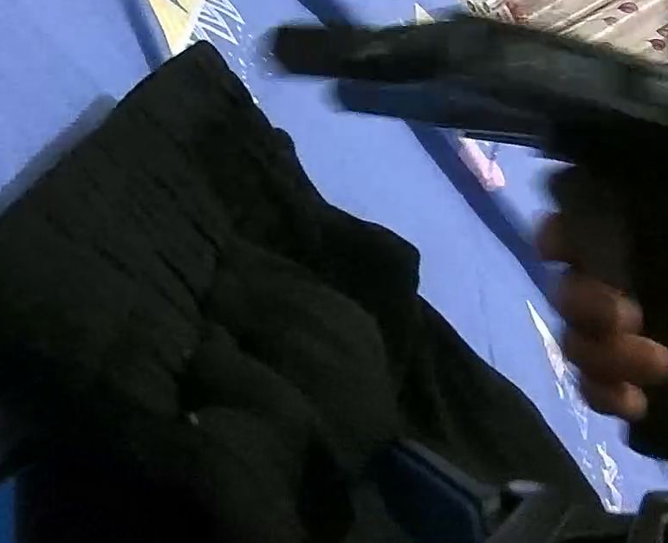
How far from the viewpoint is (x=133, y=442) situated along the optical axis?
119 mm

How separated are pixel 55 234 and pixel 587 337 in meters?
0.183

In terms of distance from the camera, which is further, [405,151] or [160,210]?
[405,151]

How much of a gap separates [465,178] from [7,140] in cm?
50.7

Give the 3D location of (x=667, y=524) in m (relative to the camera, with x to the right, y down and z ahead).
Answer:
(0.052, 0.036, 0.083)

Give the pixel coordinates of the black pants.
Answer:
[197, 296]

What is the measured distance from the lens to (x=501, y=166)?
0.649 meters

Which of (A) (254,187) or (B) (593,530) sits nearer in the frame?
(B) (593,530)

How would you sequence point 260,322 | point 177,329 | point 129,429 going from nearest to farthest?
point 129,429
point 177,329
point 260,322

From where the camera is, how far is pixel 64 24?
0.721 feet

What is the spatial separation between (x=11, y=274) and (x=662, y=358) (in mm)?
213

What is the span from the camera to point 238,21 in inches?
14.88

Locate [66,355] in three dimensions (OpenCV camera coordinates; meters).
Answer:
(-0.053, 0.017, 0.121)

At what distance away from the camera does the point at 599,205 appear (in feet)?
0.712

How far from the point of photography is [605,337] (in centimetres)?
22.0

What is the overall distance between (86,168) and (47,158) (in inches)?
1.26

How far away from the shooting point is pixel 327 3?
0.529 meters

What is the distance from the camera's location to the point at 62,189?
0.489 ft
